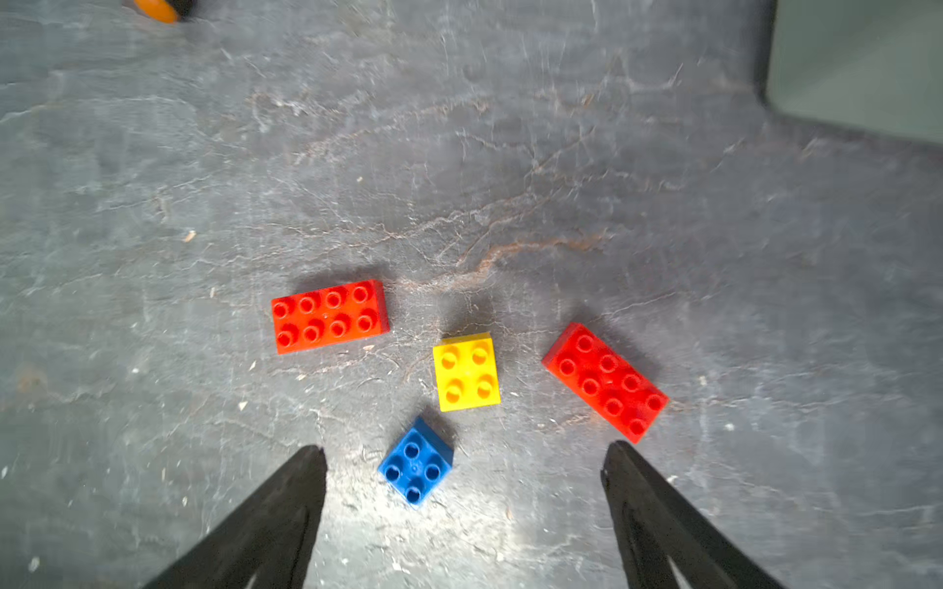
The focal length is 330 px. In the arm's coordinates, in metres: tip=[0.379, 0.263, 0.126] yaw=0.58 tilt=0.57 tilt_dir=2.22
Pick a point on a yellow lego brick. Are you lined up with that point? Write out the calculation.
Yellow lego brick: pixel (466, 369)
Going straight down, the gripper lands at: (472, 406)
Error right in the image: about -0.004 m
Error up in the image: about 0.018 m
Image right, in the arm's axes = (cos(yaw), sin(yaw)) = (cos(0.58), sin(0.58)) = (0.836, 0.548)
Image up, in the arm's axes = (-sin(yaw), cos(yaw)) = (-0.548, 0.836)
Move = error right * image right + error up * image up = -0.004 * (0.836, 0.548) + 0.018 * (-0.548, 0.836) = (-0.013, 0.013) m
New position = tip + move = (0.379, 0.263) + (-0.013, 0.013) = (0.366, 0.276) m
Distance to move = sqrt((-0.013)^2 + 0.013^2) = 0.018 m
Lined up (within 0.02 m)? 0.018 < 0.02, so yes
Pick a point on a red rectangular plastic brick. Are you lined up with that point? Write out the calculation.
Red rectangular plastic brick: pixel (591, 369)
Going straight down, the gripper lands at: (472, 406)
Error right in the image: about 0.068 m
Error up in the image: about 0.016 m
Image right, in the arm's axes = (cos(yaw), sin(yaw)) = (cos(0.58), sin(0.58)) = (0.836, 0.548)
Image up, in the arm's axes = (-sin(yaw), cos(yaw)) = (-0.548, 0.836)
Move = error right * image right + error up * image up = 0.068 * (0.836, 0.548) + 0.016 * (-0.548, 0.836) = (0.048, 0.051) m
New position = tip + move = (0.379, 0.263) + (0.048, 0.051) = (0.427, 0.314) m
Distance to move = sqrt(0.048^2 + 0.051^2) = 0.070 m
Lined up (within 0.02 m)? 0.070 >= 0.02, so no
